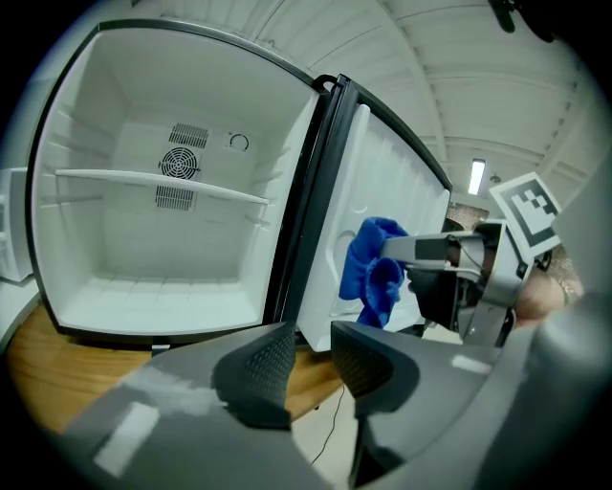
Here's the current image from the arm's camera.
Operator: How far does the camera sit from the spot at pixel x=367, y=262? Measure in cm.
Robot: 16.0
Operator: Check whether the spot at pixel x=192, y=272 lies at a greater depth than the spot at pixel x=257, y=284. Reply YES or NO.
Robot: YES.
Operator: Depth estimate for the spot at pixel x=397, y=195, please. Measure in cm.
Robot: 23.3
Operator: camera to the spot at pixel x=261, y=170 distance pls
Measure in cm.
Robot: 27.4
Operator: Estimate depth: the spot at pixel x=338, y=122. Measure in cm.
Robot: 14.8
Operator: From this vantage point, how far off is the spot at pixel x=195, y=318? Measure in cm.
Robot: 19.4
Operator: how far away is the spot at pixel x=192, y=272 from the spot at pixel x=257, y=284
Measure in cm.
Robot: 22.8
